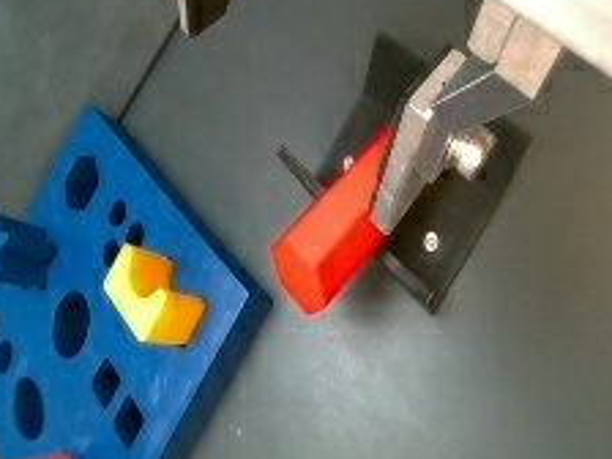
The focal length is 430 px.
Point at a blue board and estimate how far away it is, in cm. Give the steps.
Location: (53, 367)
Edges: (33, 287), (222, 392)
Size in the image = sqrt((222 - 33)**2 + (392 - 287)**2) = 216 px
Physical size ~ 19.4 cm
Depth = focal length * physical size / size in the image = 430 * 19.4 / 216 = 38.6 cm
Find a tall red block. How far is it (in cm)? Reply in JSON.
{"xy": [326, 244], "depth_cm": 22.7}
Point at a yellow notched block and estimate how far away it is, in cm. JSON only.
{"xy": [137, 282], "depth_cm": 29.7}
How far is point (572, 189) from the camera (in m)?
0.286
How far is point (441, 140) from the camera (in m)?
0.107
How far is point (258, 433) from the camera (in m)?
0.335
